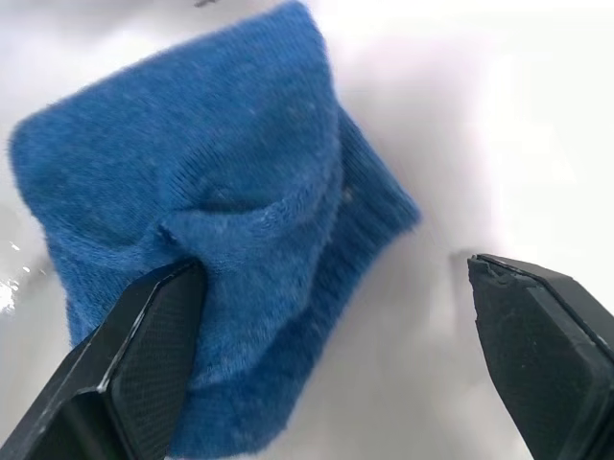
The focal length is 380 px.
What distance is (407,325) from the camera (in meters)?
0.104

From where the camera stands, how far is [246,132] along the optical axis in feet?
0.312

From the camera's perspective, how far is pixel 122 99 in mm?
99

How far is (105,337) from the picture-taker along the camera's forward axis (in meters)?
0.063

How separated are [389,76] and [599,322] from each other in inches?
3.88

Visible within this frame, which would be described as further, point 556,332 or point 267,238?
point 267,238

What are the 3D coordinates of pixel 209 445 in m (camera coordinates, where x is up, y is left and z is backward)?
(-0.050, 0.021, -0.087)

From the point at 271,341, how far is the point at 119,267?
0.041 m

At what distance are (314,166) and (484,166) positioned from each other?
6.1 cm

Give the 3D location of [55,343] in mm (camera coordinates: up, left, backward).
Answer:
(-35, 75, -114)

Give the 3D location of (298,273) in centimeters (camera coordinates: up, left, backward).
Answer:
(-1.0, 0.1, -9.0)

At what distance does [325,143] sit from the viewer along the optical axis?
93 mm

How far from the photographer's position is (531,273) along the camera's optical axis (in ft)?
0.254

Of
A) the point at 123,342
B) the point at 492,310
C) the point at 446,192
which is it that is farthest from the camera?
the point at 446,192

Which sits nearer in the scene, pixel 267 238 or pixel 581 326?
pixel 581 326

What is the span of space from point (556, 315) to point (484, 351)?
0.027 meters

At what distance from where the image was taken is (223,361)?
0.087m

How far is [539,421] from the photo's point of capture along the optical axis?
6.9 centimetres

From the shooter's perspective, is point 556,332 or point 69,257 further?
point 69,257

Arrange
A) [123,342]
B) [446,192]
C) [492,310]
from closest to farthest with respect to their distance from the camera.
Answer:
[123,342] → [492,310] → [446,192]

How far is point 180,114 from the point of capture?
98mm

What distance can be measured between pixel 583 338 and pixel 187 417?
0.081 metres

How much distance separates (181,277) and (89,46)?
0.120m
